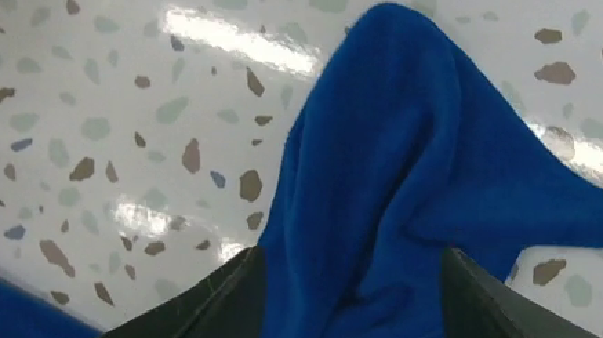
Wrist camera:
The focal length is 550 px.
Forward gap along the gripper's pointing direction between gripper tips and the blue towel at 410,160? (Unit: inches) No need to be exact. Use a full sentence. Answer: Projected onto the approach axis, the distance from the fingertips to the blue towel at 410,160 comes to 5 inches.
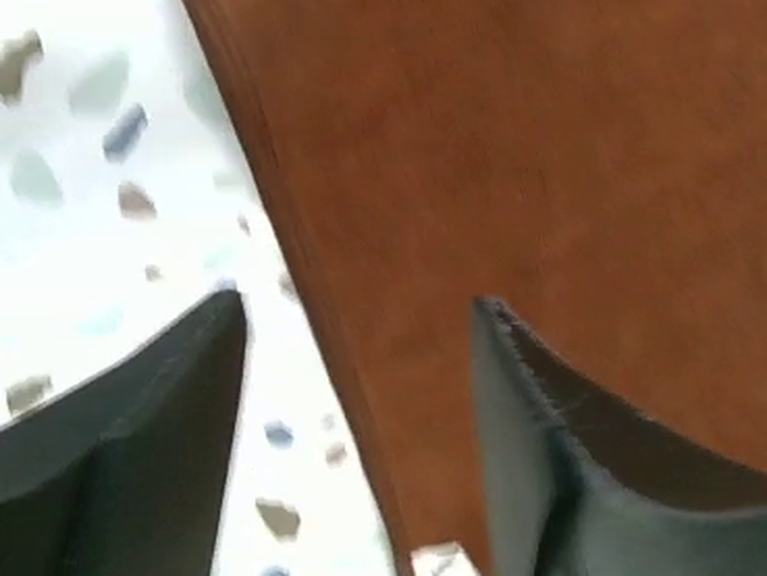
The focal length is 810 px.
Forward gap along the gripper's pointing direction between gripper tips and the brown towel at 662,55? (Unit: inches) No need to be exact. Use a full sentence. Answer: Projected onto the approach axis, the distance from the fingertips to the brown towel at 662,55 comes to 5 inches.
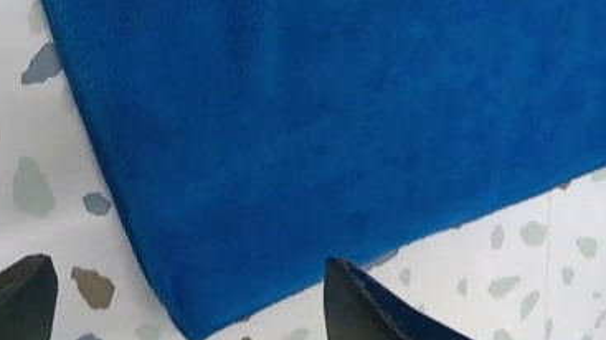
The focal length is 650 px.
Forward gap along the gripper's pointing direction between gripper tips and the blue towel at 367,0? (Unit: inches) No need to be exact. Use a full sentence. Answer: Projected onto the approach axis, the distance from the fingertips to the blue towel at 367,0 comes to 4 inches.
